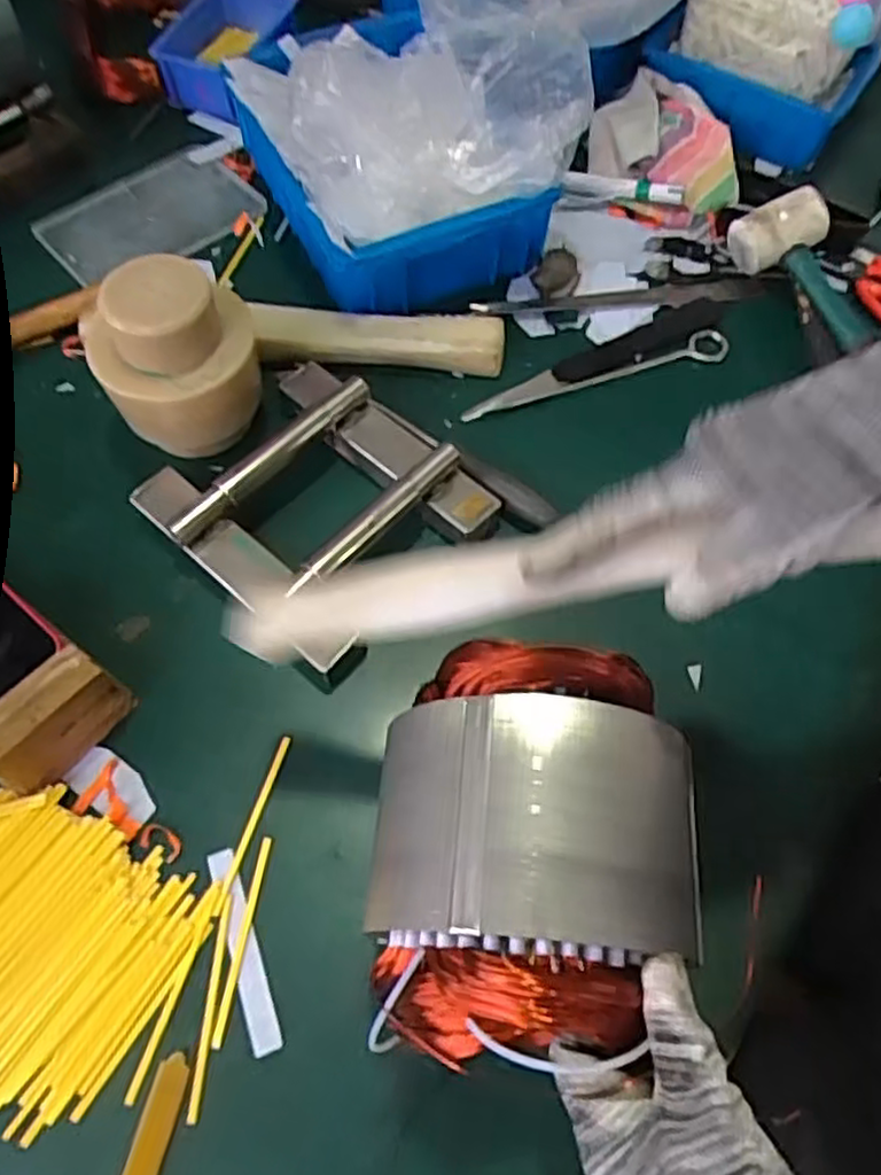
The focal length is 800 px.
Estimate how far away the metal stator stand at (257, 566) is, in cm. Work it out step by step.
Edge pixels: (146, 480), (341, 679)
Real size ≈ 19.9 cm
Size in the image = sqrt((341 - 146)^2 + (679 - 480)^2) = 279 px
Depth = focal length * real size / size in the image = 800 * 19.9 / 279 = 57.1 cm
